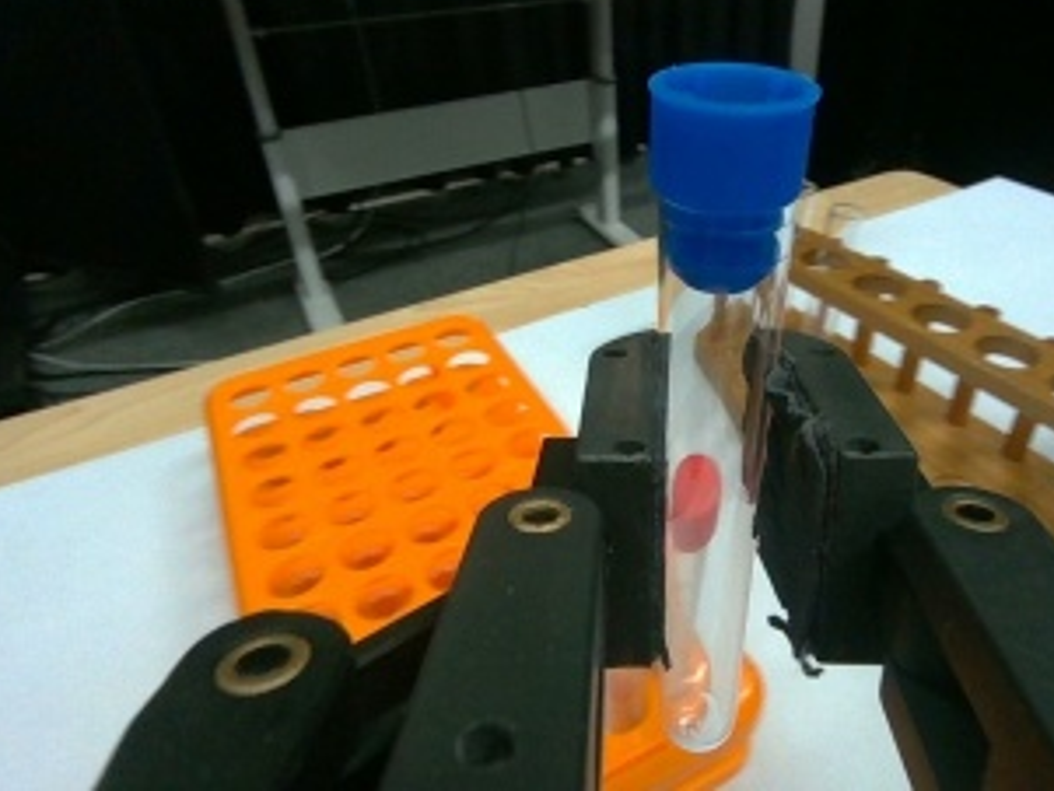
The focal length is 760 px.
Operator: If I push the blue cap seen at 730,110 from its left side, will it move toward the centre or away from the centre of the photo?
Robot: away from the centre
Operator: Would the blue cap seen at 730,110 survive a crop that discards the left half of the image?
Robot: yes
